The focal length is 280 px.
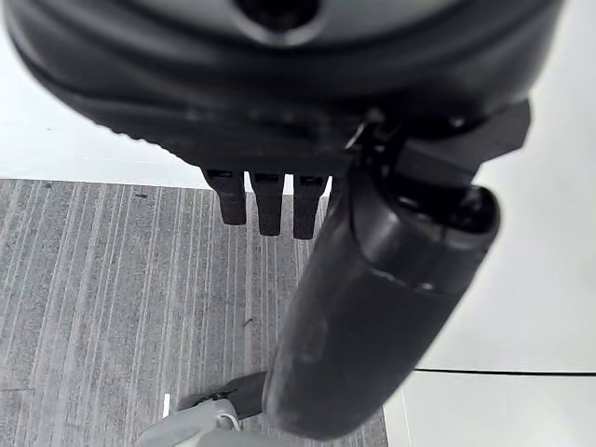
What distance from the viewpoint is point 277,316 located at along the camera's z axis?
2.065 feet

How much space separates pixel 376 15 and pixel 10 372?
787 millimetres

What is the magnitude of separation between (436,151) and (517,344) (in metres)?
0.313

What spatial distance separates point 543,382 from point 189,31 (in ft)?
1.134

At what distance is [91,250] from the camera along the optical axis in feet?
2.030

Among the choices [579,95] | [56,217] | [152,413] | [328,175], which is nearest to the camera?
[328,175]

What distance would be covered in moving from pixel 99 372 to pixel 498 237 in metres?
0.699

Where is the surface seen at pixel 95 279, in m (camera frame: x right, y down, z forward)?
(-0.455, 0.094, 0.599)

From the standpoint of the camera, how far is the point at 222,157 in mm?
80

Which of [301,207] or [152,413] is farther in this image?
[152,413]

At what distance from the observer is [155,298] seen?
0.606 metres

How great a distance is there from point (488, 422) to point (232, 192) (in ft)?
1.245

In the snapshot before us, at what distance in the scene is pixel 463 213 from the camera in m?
0.054

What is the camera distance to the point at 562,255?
0.759 ft

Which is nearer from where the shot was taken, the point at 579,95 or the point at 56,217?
the point at 579,95

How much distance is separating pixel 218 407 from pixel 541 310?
0.378 m

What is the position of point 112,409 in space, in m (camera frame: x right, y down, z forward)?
(-0.364, 0.321, 0.518)

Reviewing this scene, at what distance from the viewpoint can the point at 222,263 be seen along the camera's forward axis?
656 millimetres

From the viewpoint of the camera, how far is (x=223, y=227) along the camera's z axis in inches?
27.07

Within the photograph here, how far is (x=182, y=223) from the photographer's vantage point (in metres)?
0.677

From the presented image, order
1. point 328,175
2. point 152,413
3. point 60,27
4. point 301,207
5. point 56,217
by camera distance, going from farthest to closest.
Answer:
1. point 56,217
2. point 152,413
3. point 301,207
4. point 328,175
5. point 60,27

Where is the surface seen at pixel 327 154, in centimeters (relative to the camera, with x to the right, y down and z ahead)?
(0.4, -1.9, 6.7)

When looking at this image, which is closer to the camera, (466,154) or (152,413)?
(466,154)
